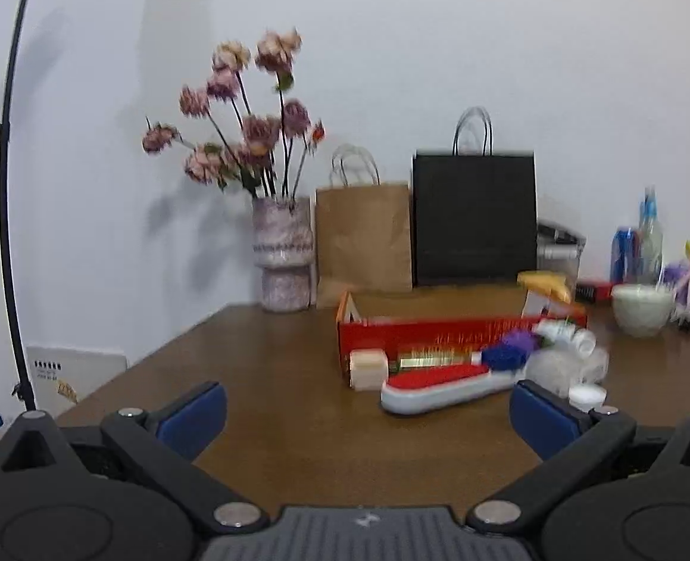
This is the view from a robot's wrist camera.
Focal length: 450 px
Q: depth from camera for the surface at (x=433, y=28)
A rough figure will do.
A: 92 centimeters.
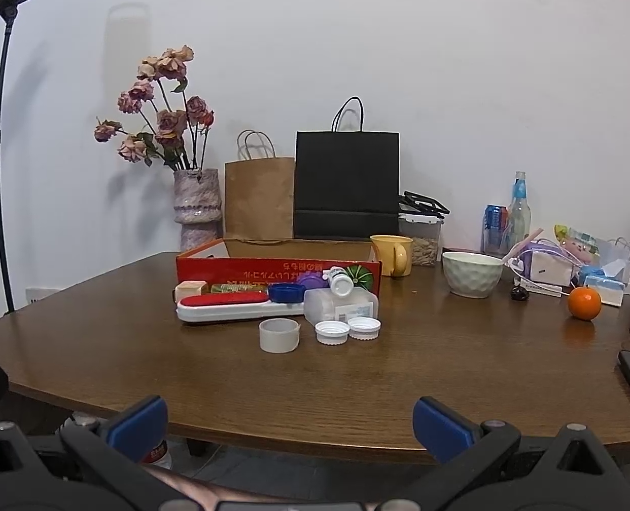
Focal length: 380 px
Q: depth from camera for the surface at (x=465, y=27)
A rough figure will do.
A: 87 centimeters.
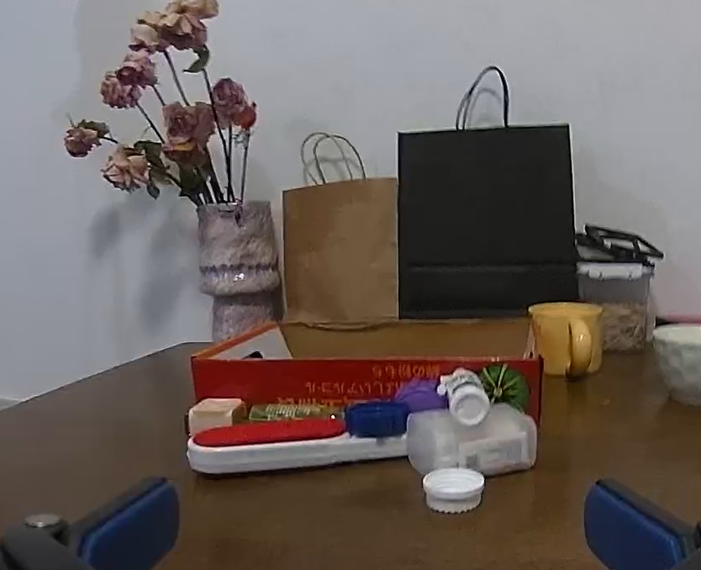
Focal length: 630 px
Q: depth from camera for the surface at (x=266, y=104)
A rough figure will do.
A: 107 centimeters.
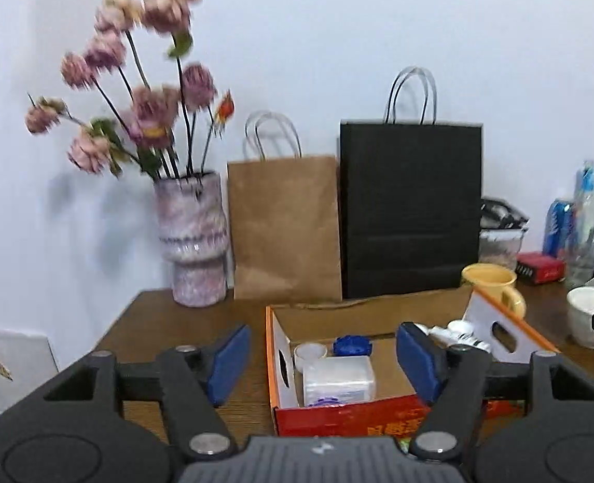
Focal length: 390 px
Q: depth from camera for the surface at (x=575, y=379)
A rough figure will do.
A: 7 centimeters.
